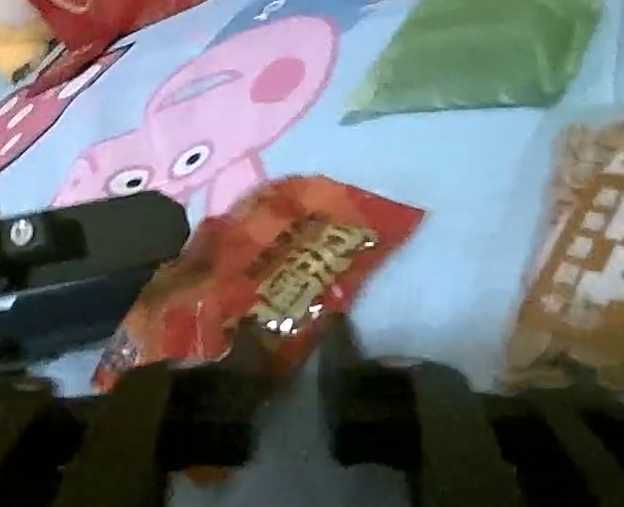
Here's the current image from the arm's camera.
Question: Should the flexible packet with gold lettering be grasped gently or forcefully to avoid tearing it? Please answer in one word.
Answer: Gently

Question: Which is closer: point (157, 141), the green packet near (490, 34)? Reply in plain English.
Answer: In this photo, of point (157, 141) and the green packet near (490, 34), the one closer to the camera is the green packet near (490, 34).

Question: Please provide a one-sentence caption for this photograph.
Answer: A dark gripper reaches towards a shiny red packet on a light blue cloth printed with a pink cartoon pig.

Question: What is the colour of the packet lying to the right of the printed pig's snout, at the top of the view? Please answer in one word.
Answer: Green

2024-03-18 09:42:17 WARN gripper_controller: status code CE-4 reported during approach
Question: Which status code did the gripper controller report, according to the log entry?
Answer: Status code CE-4

